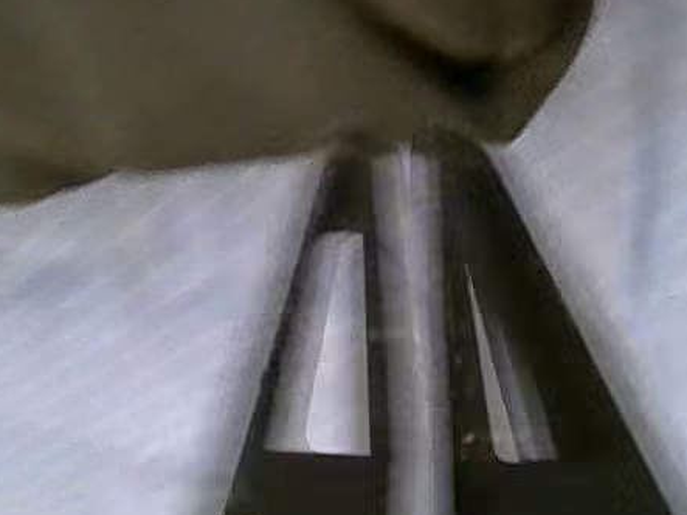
The surface at (621, 289) or the surface at (261, 51): which one is farther away from the camera?
the surface at (621, 289)
What is the Euclidean distance between the surface at (284, 169) and the surface at (621, 289), in centimetres?
about 9 cm
Which is farther from the spot the photo was taken from, the surface at (87, 266) or the surface at (497, 79)?
the surface at (87, 266)
